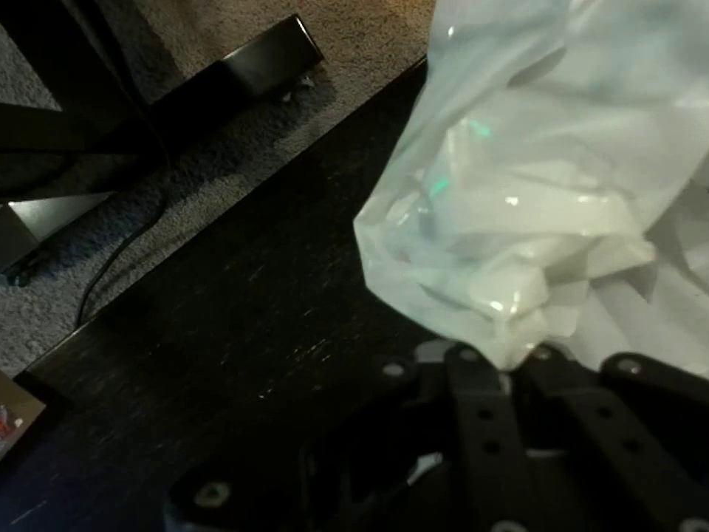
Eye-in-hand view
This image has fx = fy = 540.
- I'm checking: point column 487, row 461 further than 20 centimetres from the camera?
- no
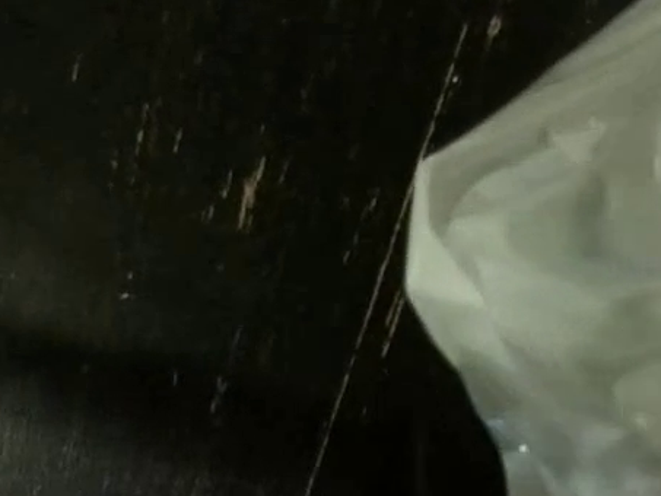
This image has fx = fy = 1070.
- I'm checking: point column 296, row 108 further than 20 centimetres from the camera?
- yes
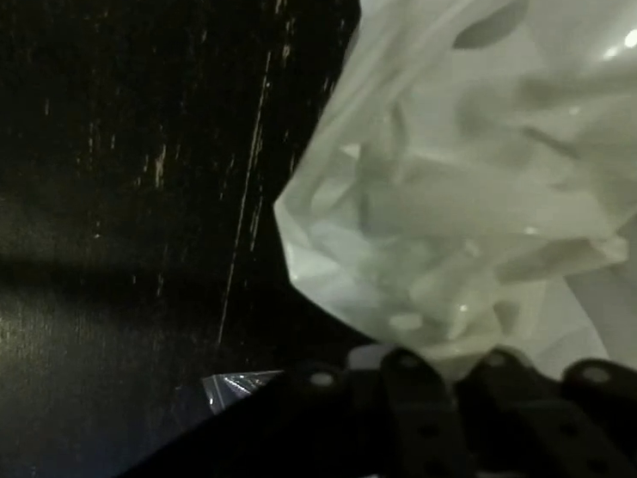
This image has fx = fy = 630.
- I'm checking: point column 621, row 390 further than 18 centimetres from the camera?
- no
